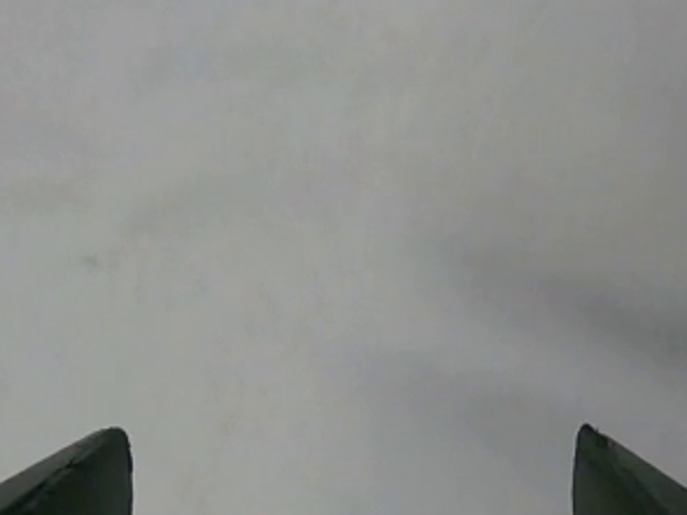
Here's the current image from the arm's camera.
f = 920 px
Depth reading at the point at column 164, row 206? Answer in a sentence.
Its depth is about 0.237 m.
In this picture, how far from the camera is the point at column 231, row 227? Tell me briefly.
Estimated at 0.234 m.
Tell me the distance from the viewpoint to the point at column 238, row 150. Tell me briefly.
0.228 m from the camera.
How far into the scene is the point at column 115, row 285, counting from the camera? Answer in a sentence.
The depth is 0.247 m.
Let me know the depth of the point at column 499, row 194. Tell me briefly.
About 0.216 m from the camera.
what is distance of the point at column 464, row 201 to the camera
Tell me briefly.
0.218 m from the camera.
